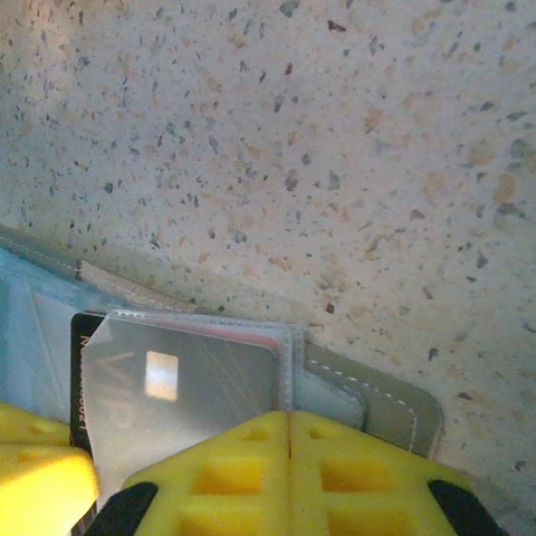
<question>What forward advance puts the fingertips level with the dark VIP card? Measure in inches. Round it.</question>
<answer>1 inch</answer>
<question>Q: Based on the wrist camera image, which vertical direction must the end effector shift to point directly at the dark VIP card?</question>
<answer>Up</answer>
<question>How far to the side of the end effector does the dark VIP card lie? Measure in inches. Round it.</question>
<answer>2 inches to the left</answer>
